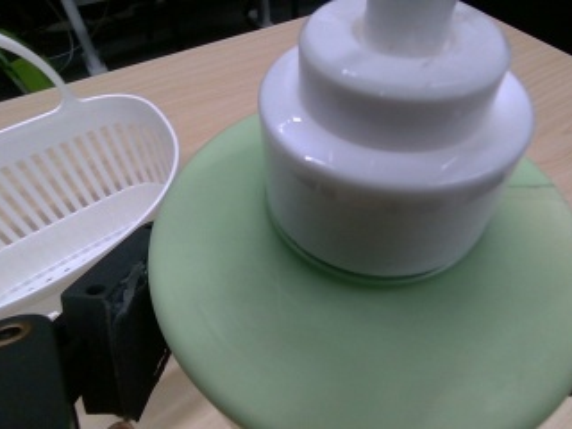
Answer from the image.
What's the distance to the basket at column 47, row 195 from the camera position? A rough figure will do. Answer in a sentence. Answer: As far as I can tell, the basket at column 47, row 195 is 25 cm from the camera.
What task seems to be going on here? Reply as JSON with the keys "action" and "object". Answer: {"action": "handling or approaching", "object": "green disc with a white stepped piece on it"}
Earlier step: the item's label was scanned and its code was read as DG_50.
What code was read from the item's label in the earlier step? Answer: DG_50
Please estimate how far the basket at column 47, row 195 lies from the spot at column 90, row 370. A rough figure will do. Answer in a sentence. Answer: The distance of the basket at column 47, row 195 from the spot at column 90, row 370 is about 22 cm.
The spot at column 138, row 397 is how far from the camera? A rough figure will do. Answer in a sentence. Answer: The spot at column 138, row 397 sits 7 cm from the camera.
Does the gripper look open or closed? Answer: Open, as far as can be seen
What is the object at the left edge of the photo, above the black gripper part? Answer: A white slotted plastic basket
